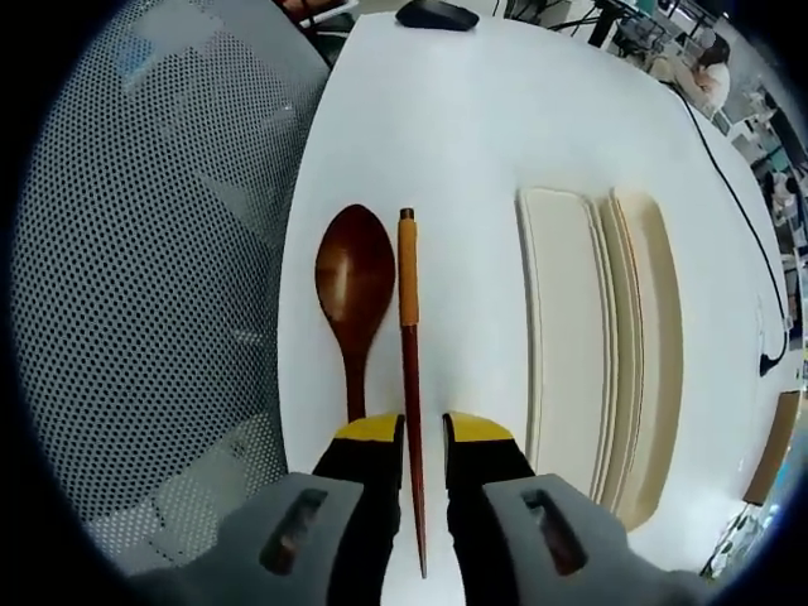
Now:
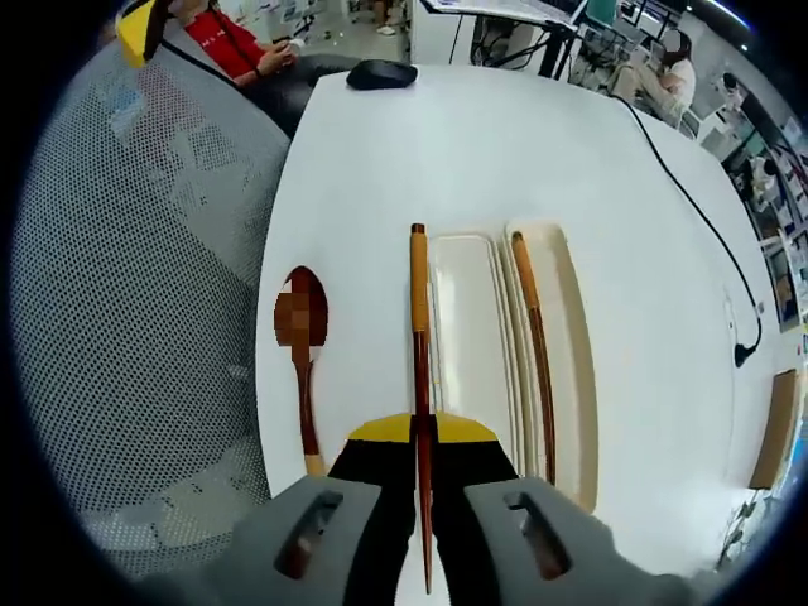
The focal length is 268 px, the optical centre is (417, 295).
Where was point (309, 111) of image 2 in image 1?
[352, 42]
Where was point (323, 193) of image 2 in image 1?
[380, 122]
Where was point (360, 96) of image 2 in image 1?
[411, 34]
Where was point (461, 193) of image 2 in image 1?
[551, 146]
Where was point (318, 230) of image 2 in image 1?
[375, 163]
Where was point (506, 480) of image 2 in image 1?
on the gripper
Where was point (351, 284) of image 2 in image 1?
[425, 236]
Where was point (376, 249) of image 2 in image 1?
[458, 194]
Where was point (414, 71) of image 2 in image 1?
[474, 16]
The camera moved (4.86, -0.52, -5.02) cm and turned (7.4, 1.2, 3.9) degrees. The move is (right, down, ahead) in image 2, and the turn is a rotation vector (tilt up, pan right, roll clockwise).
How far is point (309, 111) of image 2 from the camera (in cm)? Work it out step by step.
In image 1: (352, 42)
Lens distortion: too large to triangulate
Estimated depth ≈ 27.2 cm
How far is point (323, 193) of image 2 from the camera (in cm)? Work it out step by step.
In image 1: (380, 122)
Lens distortion: too large to triangulate
Estimated depth ≈ 22.2 cm
